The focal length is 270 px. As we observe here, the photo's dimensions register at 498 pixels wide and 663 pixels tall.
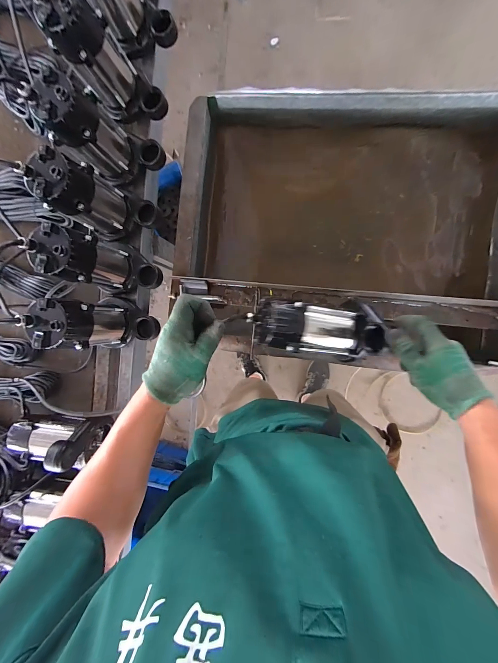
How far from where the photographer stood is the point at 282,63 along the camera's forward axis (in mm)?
1316

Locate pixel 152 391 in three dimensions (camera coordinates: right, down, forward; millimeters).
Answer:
(-117, 73, 327)

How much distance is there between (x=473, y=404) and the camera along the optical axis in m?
0.333

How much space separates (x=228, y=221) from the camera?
2.625 ft

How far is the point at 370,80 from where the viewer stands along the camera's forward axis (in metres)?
1.246

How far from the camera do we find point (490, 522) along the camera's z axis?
31.8cm

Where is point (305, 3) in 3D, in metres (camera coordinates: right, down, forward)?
(0.259, -1.511, 1.239)

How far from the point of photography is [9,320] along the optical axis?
0.426 meters

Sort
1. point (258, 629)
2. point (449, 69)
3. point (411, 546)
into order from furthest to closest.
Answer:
1. point (449, 69)
2. point (411, 546)
3. point (258, 629)

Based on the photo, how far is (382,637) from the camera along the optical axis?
0.513ft

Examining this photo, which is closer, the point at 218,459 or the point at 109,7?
the point at 218,459

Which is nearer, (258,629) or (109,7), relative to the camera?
(258,629)

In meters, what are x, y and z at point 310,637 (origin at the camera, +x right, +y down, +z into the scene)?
(0.035, 0.175, 0.154)

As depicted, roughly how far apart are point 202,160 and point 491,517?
80.4cm

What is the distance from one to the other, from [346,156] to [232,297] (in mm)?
491

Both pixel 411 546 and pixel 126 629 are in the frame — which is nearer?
pixel 126 629

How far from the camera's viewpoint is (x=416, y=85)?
4.010ft

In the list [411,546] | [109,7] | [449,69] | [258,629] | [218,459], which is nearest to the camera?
[258,629]

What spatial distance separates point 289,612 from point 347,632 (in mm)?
35

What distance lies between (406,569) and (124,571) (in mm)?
214

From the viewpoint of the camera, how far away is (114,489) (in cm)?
32.3

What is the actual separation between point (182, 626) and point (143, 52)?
0.945 m

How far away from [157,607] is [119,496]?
185 millimetres
